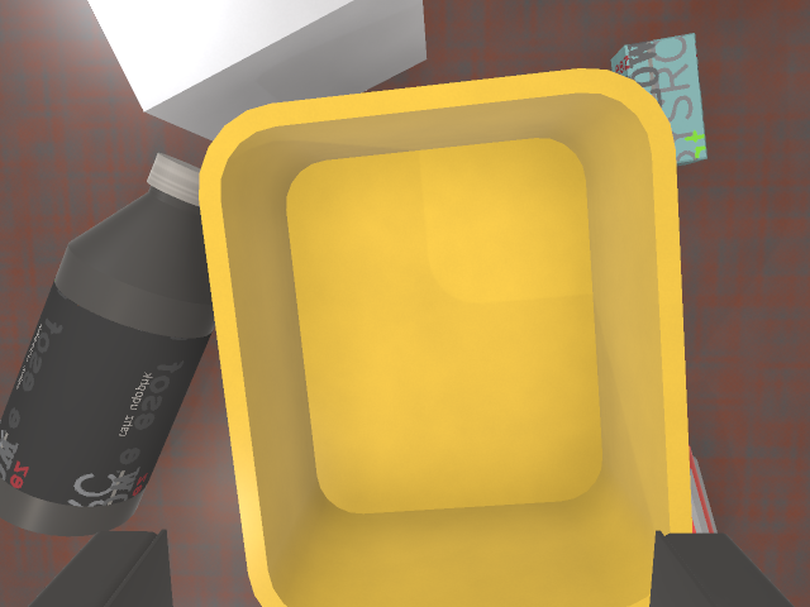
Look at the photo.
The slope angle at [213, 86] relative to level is 90°.
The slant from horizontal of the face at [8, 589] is 0°.
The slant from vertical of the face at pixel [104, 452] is 50°.
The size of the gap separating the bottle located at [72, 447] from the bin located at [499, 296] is 1.3 centimeters.
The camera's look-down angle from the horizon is 83°.
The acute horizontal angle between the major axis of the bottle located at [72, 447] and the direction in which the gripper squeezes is 65°.
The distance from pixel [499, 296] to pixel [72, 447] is 19.3 centimeters.
